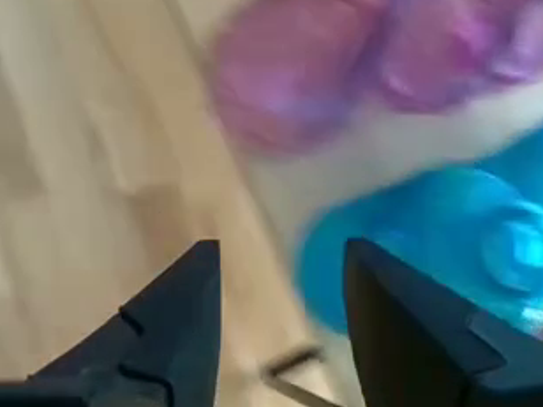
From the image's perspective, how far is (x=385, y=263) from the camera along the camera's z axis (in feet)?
0.311

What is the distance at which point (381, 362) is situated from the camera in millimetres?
88

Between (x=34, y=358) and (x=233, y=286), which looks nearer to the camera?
(x=34, y=358)

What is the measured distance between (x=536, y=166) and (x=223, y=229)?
0.231 metres

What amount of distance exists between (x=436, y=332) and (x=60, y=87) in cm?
36.2

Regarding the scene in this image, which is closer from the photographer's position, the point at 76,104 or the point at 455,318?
the point at 455,318

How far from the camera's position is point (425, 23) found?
21.6cm

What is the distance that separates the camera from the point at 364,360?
96 mm

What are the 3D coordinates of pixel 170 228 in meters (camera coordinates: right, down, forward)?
(-0.069, 0.016, 0.388)

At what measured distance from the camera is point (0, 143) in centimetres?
36.4

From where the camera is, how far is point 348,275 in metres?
0.103

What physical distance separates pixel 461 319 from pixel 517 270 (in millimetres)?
120

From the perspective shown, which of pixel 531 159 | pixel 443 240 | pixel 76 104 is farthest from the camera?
pixel 76 104

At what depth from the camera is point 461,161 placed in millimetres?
286

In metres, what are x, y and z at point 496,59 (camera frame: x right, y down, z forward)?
(0.087, -0.056, 0.225)

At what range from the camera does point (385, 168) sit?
10.83 inches

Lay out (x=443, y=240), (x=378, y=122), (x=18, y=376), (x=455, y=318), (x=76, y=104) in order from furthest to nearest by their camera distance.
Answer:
(x=76, y=104), (x=18, y=376), (x=378, y=122), (x=443, y=240), (x=455, y=318)

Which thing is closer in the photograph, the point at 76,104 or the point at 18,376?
the point at 18,376

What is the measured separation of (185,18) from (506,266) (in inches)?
6.76

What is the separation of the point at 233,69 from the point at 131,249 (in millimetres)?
185

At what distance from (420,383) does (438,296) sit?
12mm

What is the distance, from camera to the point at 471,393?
6.4 centimetres

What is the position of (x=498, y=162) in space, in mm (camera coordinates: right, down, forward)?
(83, -15, 217)
